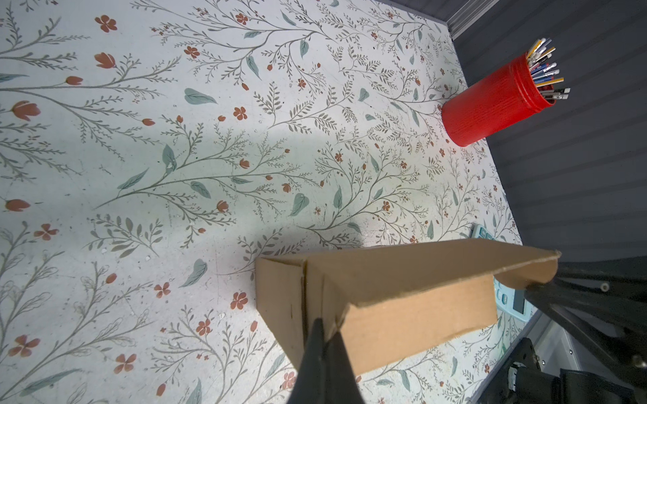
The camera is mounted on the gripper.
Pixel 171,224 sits 21.8 centimeters from the camera.
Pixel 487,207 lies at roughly 51.3 centimeters from the camera.
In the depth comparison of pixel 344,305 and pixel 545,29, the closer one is pixel 344,305.
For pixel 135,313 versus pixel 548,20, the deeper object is pixel 548,20.
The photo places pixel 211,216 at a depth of 23.7 centimeters.
